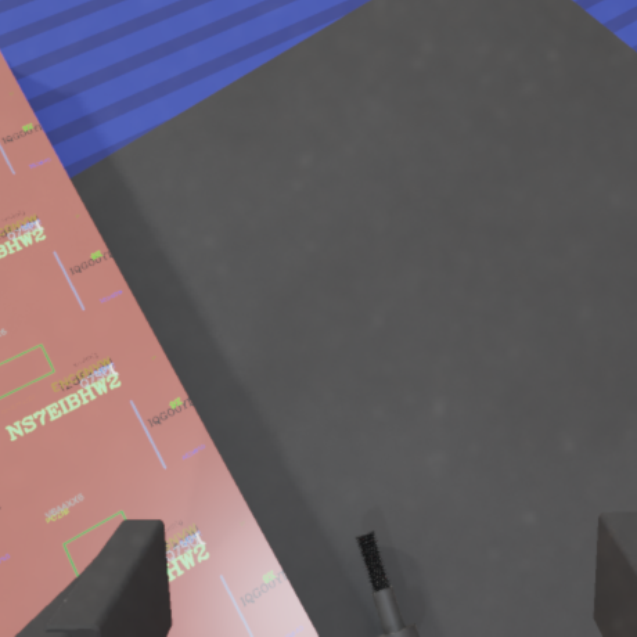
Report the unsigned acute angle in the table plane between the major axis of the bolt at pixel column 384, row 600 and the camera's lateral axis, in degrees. 73 degrees
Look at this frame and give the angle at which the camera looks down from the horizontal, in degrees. 67 degrees
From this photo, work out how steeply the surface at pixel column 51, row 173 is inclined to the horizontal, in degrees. 0 degrees
